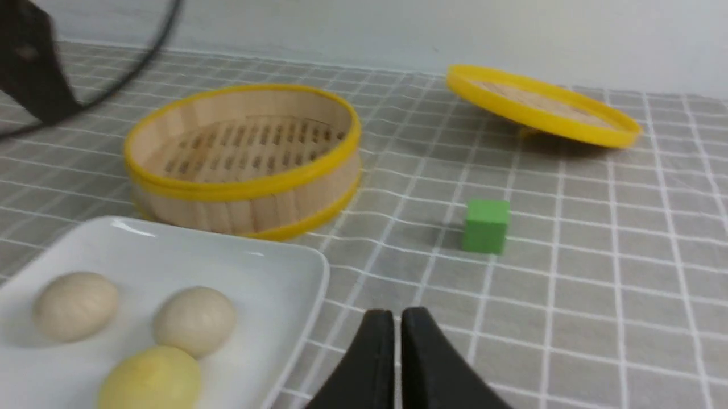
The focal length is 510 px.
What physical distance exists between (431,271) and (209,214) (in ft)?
0.626

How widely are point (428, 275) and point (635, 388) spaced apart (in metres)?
0.162

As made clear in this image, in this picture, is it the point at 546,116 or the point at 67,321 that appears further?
the point at 546,116

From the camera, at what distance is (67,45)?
932 mm

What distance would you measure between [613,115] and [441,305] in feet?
1.259

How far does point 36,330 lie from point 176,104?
264 mm

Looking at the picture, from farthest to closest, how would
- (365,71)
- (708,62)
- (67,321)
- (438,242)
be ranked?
(365,71) > (708,62) > (438,242) > (67,321)

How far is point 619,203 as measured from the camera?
49.3 centimetres

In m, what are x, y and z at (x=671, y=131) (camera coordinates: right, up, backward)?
(0.349, 0.097, -0.610)

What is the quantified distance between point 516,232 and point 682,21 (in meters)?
0.414

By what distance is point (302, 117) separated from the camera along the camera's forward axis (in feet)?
1.927

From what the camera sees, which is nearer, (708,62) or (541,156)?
(541,156)

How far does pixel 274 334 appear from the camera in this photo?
36.0cm

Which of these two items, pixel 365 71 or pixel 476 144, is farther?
pixel 365 71

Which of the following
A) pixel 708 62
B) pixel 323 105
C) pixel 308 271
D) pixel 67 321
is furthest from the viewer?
pixel 708 62

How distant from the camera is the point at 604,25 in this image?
679mm

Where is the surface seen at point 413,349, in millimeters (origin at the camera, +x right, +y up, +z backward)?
(7, -25, -94)

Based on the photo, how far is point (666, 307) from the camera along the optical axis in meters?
0.383

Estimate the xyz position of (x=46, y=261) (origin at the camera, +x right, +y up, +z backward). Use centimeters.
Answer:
(-25.2, -3.6, -39.8)

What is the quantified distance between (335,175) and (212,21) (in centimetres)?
52.2

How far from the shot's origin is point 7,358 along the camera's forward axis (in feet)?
1.113

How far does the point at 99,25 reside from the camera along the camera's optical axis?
3.026 ft

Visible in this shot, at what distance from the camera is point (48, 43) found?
29.9 centimetres
